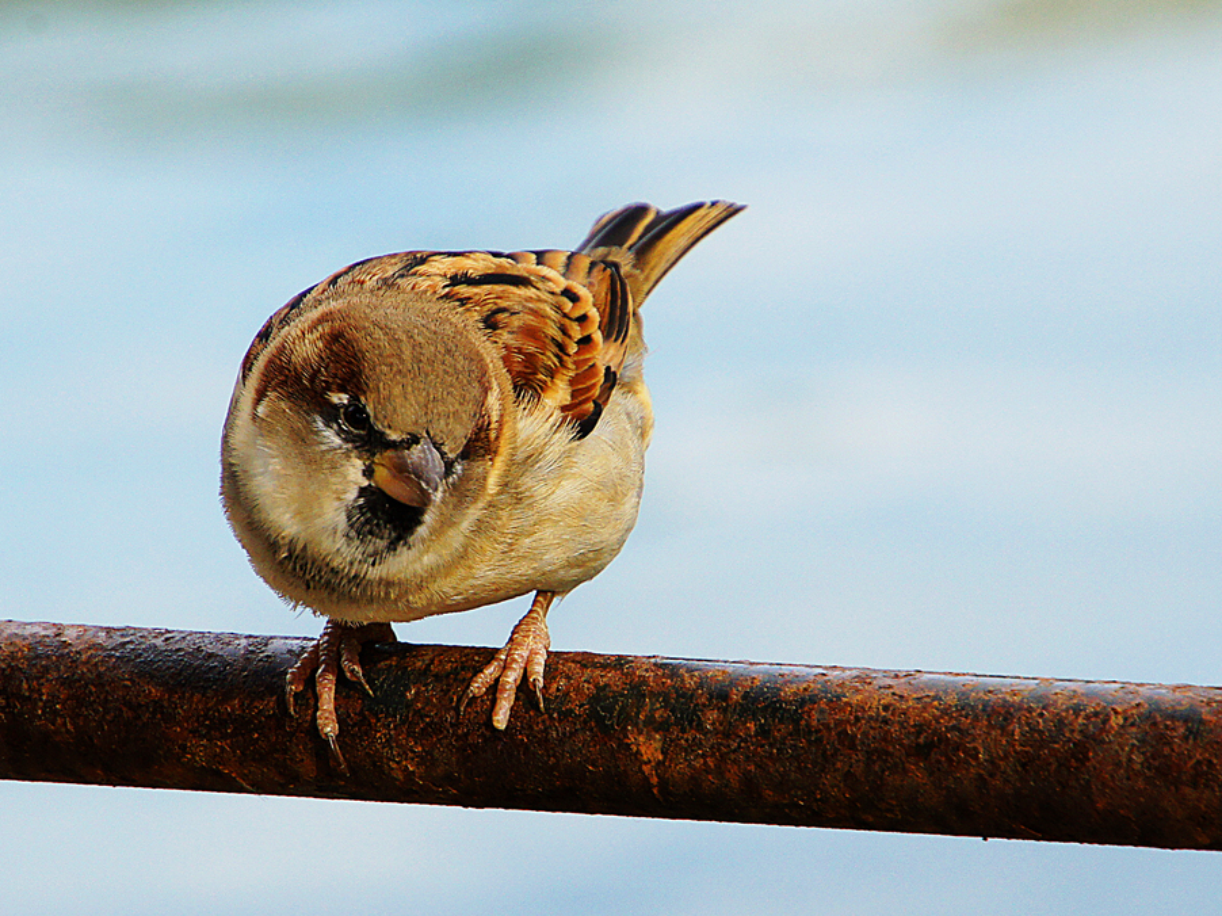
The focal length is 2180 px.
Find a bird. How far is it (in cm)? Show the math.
Position in the image: (447, 438)
Edges: (286, 703), (717, 199)
Size in pixels = sqrt((717 - 286)^2 + (703 - 199)^2) = 663 px
True size: about 9.2 cm
Depth = focal length * true size / size in pixels = 2180 * 9.2 / 663 = 30.3 cm
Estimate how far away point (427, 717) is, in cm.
26.6
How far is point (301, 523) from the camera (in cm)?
29.6
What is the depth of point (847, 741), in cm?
24.4
